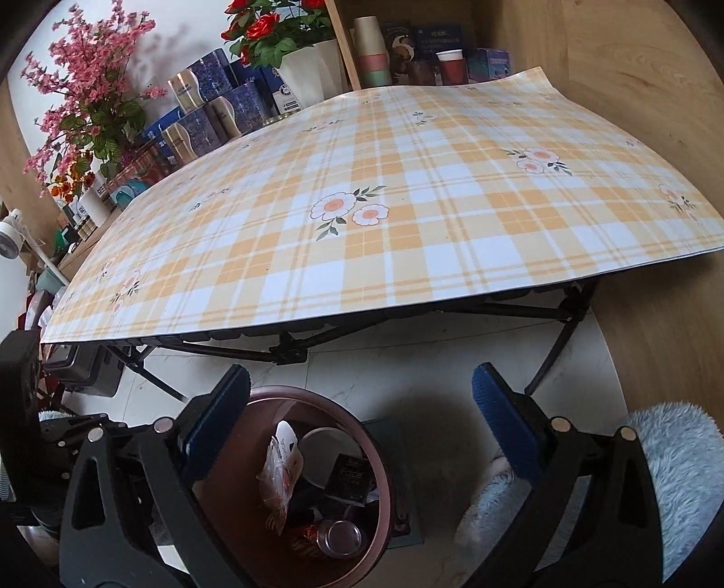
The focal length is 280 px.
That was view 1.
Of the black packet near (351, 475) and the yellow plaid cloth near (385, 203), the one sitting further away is the black packet.
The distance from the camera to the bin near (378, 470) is 21.4 cm.
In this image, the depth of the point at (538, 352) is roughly 55.6 cm.
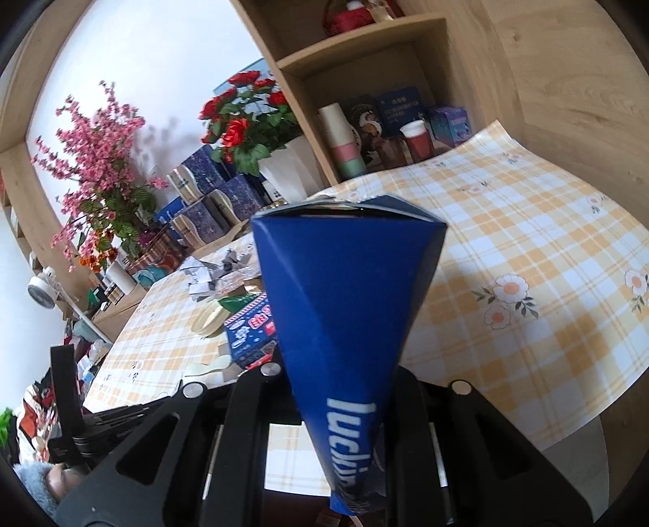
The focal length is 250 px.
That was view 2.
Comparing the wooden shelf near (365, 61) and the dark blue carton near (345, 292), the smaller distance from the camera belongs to the dark blue carton.
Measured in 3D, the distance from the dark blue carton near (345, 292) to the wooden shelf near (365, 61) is 89.6 cm.
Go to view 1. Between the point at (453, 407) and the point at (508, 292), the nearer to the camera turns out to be the point at (508, 292).
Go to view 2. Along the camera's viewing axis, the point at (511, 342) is 15.6 cm out.
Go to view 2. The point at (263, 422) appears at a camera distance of 5.9 cm.
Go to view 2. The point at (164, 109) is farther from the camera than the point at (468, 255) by 51.3 cm.
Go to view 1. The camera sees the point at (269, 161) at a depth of 34.8 cm.
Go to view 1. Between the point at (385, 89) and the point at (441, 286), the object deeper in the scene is the point at (385, 89).
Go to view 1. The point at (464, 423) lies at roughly 51.4 cm from the camera.
